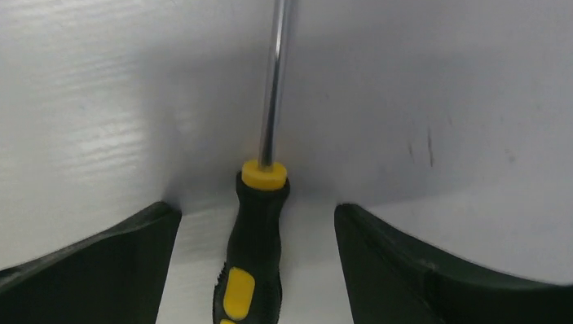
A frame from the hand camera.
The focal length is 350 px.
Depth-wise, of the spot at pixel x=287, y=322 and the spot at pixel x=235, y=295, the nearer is the spot at pixel x=235, y=295.
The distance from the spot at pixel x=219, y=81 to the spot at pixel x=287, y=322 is 14.1 cm.
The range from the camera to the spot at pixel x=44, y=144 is 12.8 cm.
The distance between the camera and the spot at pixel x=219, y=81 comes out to 12.5 cm.
